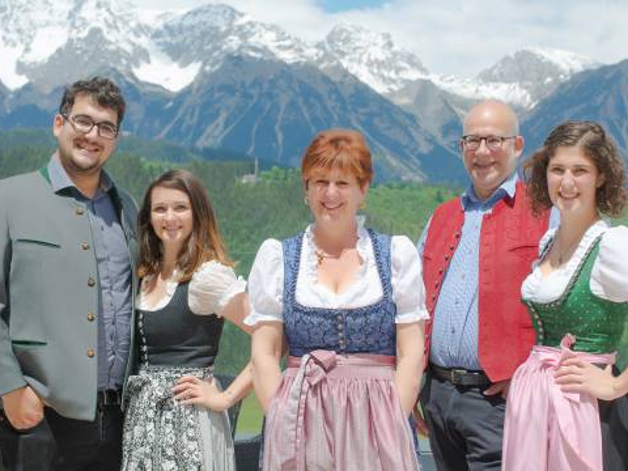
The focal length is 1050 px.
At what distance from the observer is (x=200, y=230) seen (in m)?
2.56

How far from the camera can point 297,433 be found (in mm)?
2026

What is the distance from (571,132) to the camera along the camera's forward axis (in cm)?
218

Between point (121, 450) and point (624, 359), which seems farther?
point (624, 359)

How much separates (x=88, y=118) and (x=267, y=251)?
2.25ft

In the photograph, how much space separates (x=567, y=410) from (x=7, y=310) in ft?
4.14

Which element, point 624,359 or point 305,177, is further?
point 624,359

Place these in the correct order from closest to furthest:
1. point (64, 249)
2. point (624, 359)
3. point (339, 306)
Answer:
1. point (339, 306)
2. point (64, 249)
3. point (624, 359)

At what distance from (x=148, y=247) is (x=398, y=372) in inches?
31.0

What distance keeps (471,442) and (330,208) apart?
2.39 feet

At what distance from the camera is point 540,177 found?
2.32m

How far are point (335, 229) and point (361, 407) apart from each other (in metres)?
0.36

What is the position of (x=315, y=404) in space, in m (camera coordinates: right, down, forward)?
(0.00, 0.33, 2.04)

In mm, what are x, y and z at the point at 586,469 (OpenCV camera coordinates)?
(534, 457, 2051)

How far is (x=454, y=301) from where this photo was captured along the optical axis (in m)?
2.56

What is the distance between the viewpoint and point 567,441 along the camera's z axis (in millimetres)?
2053

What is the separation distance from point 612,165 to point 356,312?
2.01 feet

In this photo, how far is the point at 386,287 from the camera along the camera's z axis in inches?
81.9

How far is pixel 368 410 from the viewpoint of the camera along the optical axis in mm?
2052

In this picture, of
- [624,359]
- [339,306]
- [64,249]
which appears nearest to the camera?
[339,306]

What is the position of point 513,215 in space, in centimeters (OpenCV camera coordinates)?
(49, -5, 258)

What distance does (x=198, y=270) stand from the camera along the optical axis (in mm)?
2499

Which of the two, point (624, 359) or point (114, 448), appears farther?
point (624, 359)
